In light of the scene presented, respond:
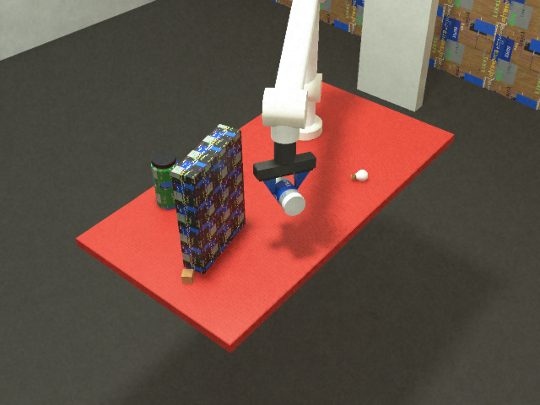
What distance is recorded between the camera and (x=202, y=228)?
1.505m

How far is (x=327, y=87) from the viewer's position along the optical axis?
221.8cm

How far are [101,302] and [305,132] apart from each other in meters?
1.190

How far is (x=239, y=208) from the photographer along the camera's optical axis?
1.653m

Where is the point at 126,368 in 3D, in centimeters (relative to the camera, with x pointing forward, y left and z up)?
(241.5, 51.6, -59.5)

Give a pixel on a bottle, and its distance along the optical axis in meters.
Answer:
(288, 197), 1.516 meters

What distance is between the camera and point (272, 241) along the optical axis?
1.667 metres

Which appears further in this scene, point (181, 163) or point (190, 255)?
point (190, 255)

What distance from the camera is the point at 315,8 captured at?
1.657 m

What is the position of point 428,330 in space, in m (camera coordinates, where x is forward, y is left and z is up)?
(2.530, -0.595, -0.480)

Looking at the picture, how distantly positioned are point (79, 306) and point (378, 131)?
138.1 cm

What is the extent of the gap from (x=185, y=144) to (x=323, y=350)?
1438 mm

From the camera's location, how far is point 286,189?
1537 mm

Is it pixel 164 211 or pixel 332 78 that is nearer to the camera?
pixel 164 211

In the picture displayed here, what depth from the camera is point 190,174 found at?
1409 mm

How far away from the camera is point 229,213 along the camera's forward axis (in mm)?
1608

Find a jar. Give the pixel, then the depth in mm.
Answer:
(164, 178), 1688 mm

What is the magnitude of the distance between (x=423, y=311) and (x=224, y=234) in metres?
1.255

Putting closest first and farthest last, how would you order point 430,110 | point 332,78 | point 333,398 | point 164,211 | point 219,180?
1. point 219,180
2. point 164,211
3. point 333,398
4. point 430,110
5. point 332,78
